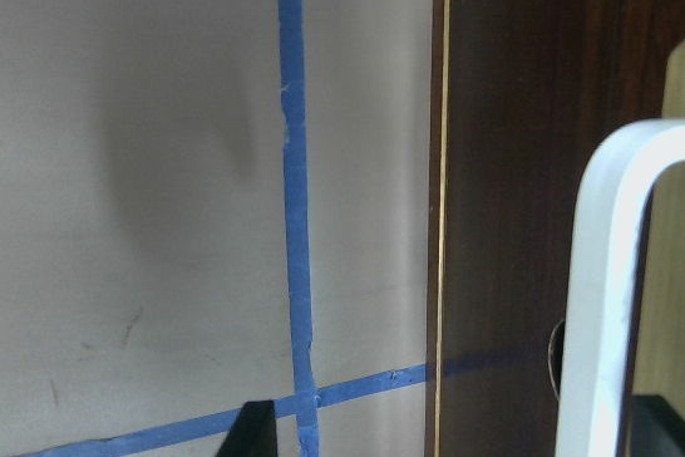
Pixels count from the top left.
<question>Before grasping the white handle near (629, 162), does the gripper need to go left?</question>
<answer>no</answer>
